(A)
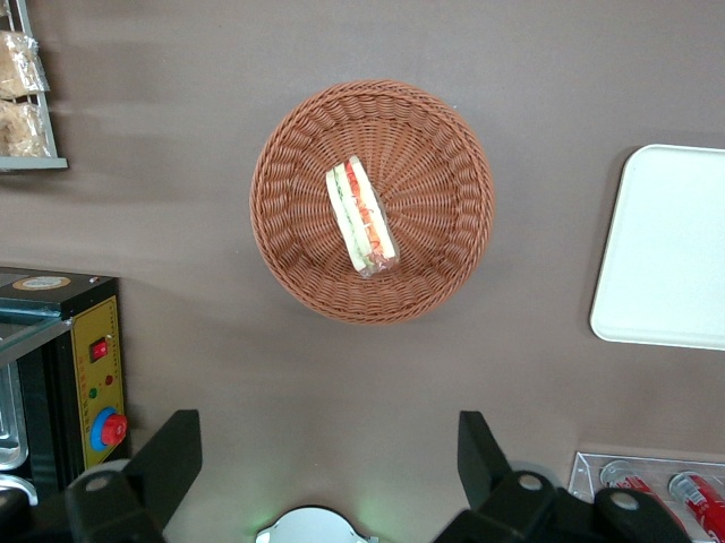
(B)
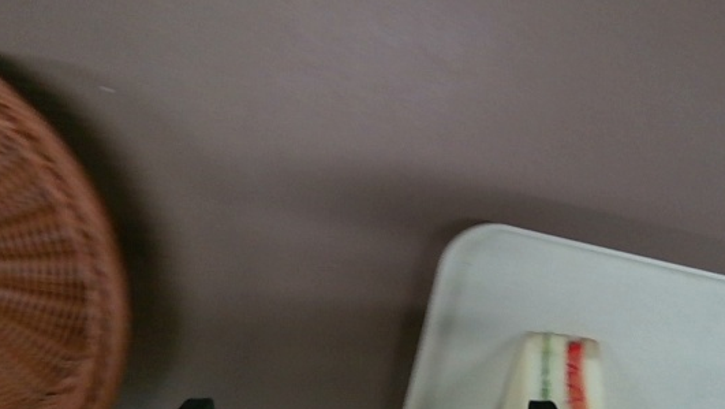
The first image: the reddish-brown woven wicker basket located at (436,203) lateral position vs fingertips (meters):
0.106 to the right
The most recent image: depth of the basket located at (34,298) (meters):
0.331
